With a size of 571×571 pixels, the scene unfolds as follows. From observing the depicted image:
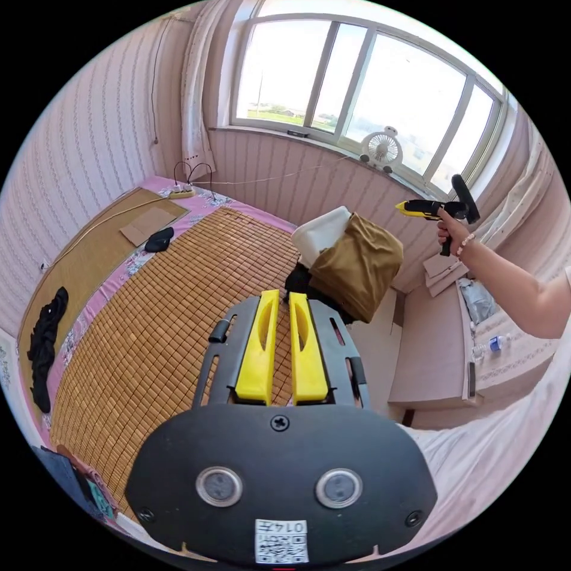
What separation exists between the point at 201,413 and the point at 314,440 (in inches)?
1.55

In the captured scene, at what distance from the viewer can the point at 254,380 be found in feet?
0.207

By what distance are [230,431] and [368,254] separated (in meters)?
0.414

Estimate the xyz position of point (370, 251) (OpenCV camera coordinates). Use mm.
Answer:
(206, -82, 373)

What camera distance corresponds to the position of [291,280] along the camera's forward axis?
0.474m

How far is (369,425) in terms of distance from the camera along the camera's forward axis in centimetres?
4.1

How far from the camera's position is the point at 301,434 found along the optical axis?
0.040 meters

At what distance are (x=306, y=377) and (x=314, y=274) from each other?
1.081ft

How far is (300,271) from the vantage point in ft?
1.539

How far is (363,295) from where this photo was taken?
353 millimetres

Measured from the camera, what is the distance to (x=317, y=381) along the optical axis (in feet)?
0.207

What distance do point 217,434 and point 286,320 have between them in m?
0.494

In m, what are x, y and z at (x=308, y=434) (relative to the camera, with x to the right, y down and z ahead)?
(0.007, 0.047, 0.040)

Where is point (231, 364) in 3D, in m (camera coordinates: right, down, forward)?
(-0.024, 0.035, 0.068)

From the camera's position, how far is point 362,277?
360 millimetres

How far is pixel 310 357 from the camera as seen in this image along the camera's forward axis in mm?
74
